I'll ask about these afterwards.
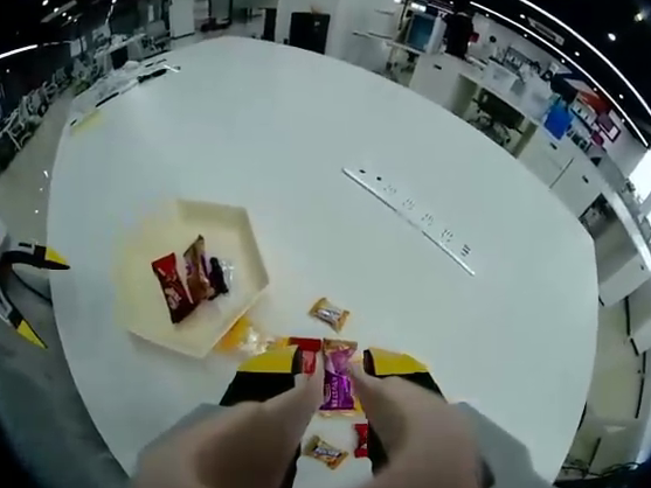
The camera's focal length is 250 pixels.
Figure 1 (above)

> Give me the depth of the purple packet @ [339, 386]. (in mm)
233 mm.
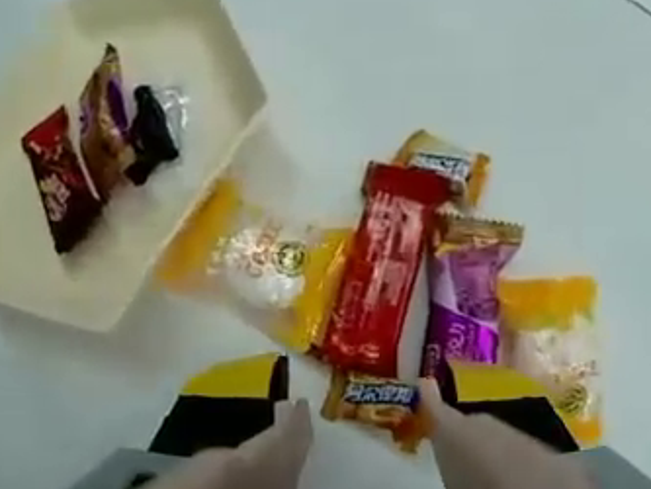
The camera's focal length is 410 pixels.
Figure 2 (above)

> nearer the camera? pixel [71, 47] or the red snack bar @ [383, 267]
The red snack bar @ [383, 267] is closer to the camera.
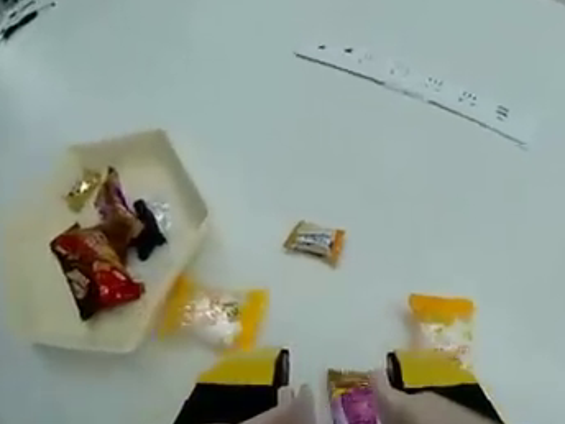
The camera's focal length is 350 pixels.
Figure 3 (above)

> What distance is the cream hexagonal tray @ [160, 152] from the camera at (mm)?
300 mm or so.
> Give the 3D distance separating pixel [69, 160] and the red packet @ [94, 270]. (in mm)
Just about 136 mm.
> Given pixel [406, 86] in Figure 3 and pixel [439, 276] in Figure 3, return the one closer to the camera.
Pixel [439, 276] in Figure 3 is closest.
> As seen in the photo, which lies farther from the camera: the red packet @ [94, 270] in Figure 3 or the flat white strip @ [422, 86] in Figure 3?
The flat white strip is the farther one.
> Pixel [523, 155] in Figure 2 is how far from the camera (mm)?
Somewhere near 177 mm.
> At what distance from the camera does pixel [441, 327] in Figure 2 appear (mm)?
Roughly 147 mm.
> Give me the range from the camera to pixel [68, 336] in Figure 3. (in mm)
The camera is 227 mm from pixel [68, 336] in Figure 3.
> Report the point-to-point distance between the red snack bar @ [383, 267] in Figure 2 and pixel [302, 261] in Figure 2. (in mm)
Somewhere around 31 mm.
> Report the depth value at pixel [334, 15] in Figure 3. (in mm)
Somewhere near 462 mm.
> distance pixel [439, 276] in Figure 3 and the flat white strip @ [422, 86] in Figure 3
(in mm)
About 226 mm, straight-line.
